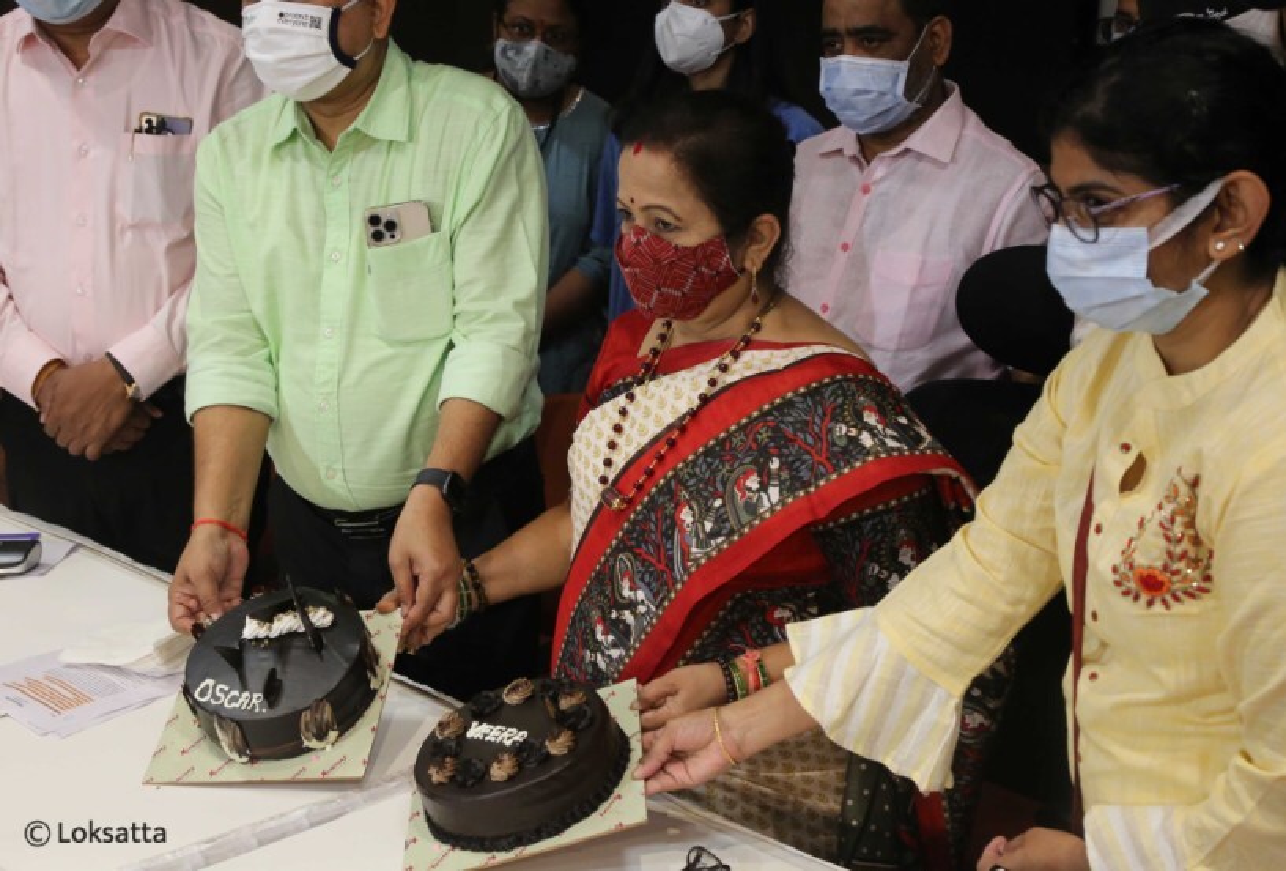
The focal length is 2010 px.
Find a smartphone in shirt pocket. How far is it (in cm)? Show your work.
Location: (408, 273)
Endpoints: (395, 203), (421, 340)
Size in the image = √((421 − 395)² + (340 − 203)²) = 139 px
True size ≈ 16.1 cm
Depth = focal length × true size ÷ size in the image = 2010 × 16.1 ÷ 139 = 232.8 cm
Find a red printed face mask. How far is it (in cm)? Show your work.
Location: (674, 273)
Endpoints: (617, 262), (734, 284)
Size in the image = √((734 − 617)² + (284 − 262)²) = 119 px
True size ≈ 12.5 cm
Depth = focal length × true size ÷ size in the image = 2010 × 12.5 ÷ 119 = 211.1 cm
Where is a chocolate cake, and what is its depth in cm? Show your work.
Location: (520, 766)
Endpoints: (424, 804), (619, 726)
Size in the image = √((619 − 424)² + (804 − 726)²) = 210 px
True size ≈ 18.7 cm
Depth = focal length × true size ÷ size in the image = 2010 × 18.7 ÷ 210 = 179.0 cm
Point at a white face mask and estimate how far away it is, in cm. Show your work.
Location: (1124, 273)
Endpoints: (1058, 290), (1217, 260)
Size in the image = √((1217 − 1058)² + (290 − 260)²) = 162 px
True size ≈ 13.3 cm
Depth = focal length × true size ÷ size in the image = 2010 × 13.3 ÷ 162 = 165.0 cm
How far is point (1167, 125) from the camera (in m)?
1.602
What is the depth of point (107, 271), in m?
2.743
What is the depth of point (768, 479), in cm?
206.1
